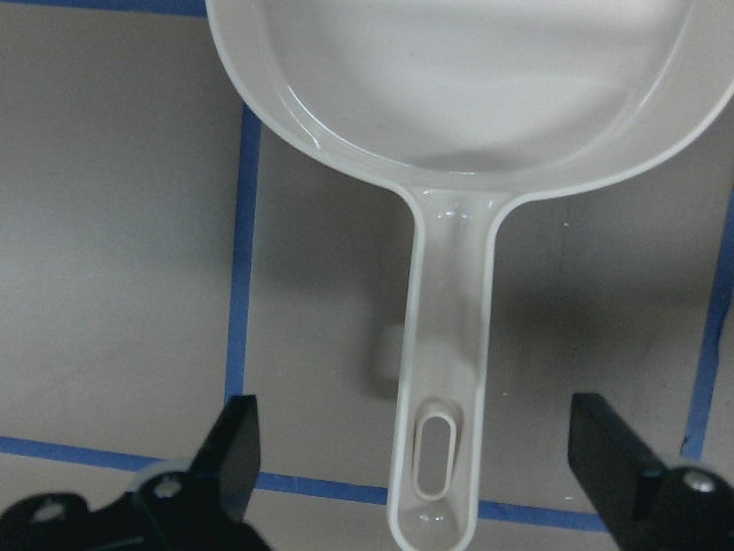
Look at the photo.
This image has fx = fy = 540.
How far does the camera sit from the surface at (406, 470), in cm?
About 19.2 centimeters.
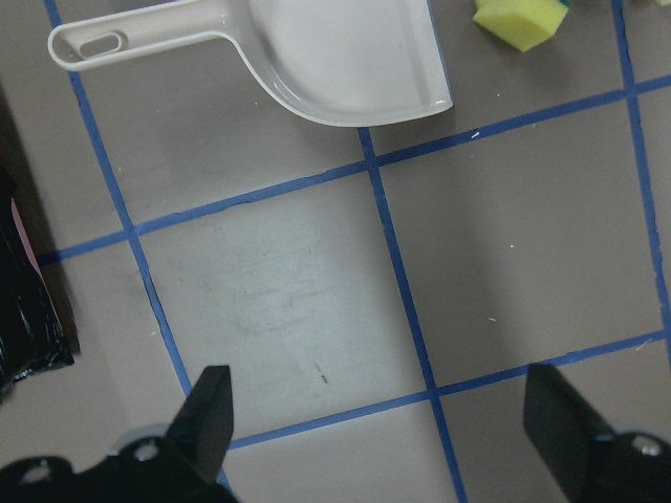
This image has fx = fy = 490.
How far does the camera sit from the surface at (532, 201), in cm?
About 45.6 centimeters.
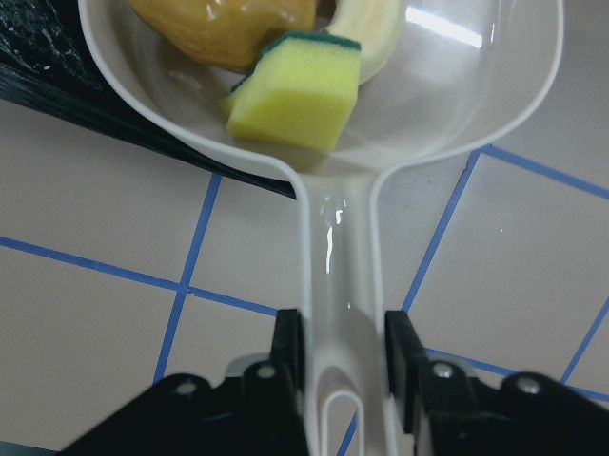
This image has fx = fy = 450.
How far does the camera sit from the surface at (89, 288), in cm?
About 44.3 centimeters.
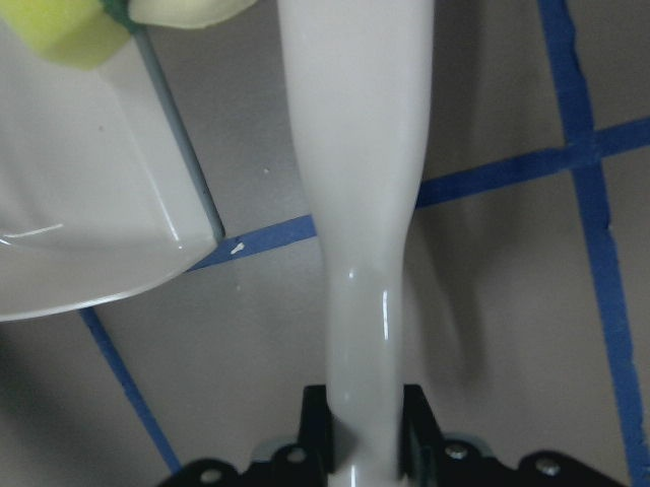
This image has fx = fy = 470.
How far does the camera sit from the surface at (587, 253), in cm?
About 17.7 centimeters.
